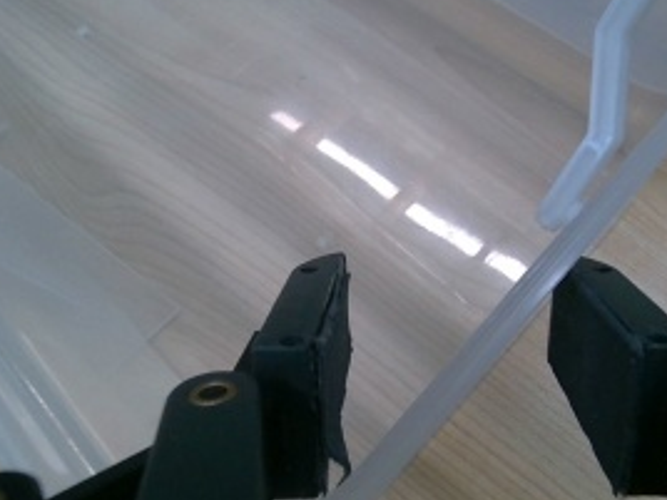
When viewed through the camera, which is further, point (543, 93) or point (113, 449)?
point (543, 93)

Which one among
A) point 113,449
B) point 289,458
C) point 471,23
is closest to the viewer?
point 289,458

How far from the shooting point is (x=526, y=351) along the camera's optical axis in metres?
0.174

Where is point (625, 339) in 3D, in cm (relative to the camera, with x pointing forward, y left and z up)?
(6.8, -3.9, -1.2)

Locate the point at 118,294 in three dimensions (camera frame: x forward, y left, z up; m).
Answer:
(0.213, 0.079, -0.017)

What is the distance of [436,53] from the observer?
230 mm

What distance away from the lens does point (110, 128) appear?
9.58 inches

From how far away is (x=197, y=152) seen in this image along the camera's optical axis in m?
0.230

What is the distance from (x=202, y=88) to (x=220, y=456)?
0.691ft

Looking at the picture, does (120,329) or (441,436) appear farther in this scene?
(120,329)

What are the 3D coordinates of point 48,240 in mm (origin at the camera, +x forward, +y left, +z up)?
(229, 111, 4)

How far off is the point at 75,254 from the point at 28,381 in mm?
49

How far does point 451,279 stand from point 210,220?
9.5 centimetres

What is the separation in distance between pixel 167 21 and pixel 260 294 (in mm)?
149

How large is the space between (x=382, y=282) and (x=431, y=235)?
0.026m

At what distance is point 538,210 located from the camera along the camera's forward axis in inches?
7.59

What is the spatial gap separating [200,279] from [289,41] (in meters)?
0.117

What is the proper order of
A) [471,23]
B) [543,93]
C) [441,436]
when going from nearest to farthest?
[441,436] < [543,93] < [471,23]

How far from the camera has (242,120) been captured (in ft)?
0.764

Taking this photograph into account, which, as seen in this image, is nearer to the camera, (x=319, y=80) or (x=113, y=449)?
(x=113, y=449)

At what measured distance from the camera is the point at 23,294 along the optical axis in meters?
0.220

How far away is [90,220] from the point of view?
228 mm

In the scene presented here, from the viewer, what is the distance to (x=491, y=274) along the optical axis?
186 mm
